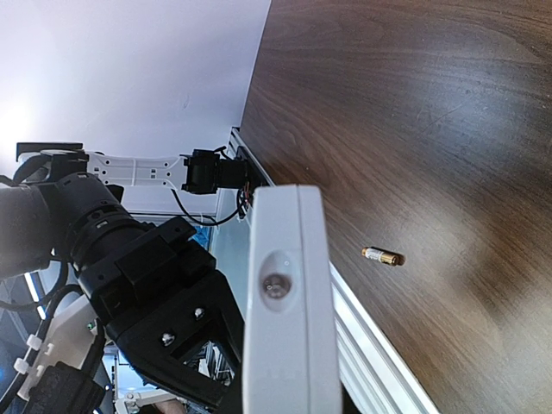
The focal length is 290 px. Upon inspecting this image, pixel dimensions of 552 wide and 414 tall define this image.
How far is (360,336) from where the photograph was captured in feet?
0.945

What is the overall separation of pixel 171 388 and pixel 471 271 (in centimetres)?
21.1

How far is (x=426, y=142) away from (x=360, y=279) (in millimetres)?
156

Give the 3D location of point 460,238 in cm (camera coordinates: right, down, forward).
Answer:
(13.7, 2.5, 19.3)

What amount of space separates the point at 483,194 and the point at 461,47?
0.398 ft

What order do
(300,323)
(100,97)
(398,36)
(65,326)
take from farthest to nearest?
(100,97) > (398,36) > (65,326) > (300,323)

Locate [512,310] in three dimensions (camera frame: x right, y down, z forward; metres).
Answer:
(0.157, 0.071, 0.146)

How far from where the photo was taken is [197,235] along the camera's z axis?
0.997 meters

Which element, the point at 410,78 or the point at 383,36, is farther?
the point at 383,36

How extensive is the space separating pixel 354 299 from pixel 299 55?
0.379 metres

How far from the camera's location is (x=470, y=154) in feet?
0.610

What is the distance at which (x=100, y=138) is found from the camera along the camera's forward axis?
651 millimetres

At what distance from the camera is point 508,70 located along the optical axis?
5.84 inches

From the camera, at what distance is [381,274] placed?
0.883ft

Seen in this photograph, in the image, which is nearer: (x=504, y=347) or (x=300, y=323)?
(x=300, y=323)

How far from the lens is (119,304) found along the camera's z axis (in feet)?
0.380

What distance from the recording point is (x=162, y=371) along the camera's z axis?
4.28 inches

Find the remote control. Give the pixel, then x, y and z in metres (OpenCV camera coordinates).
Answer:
(285,310), at (0.001, 0.018, 0.047)
